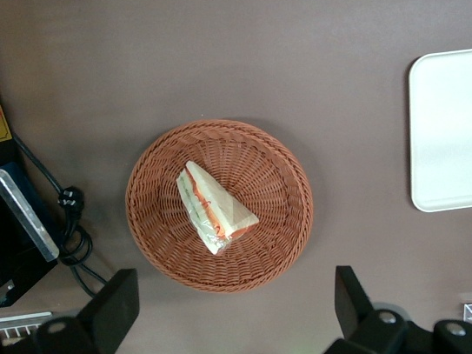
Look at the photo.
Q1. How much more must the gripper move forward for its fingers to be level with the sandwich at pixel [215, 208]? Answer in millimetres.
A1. 307 mm in the pointing direction.

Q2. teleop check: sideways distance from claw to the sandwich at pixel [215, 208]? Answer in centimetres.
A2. Maybe 7.9 cm to the left.

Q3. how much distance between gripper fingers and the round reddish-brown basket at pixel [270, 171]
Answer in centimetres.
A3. 39.3 cm.

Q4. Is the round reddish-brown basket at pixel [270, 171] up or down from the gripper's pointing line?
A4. The gripper should go down.

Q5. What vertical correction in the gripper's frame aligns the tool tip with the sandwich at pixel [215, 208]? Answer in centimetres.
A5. Move 7.0 cm down.

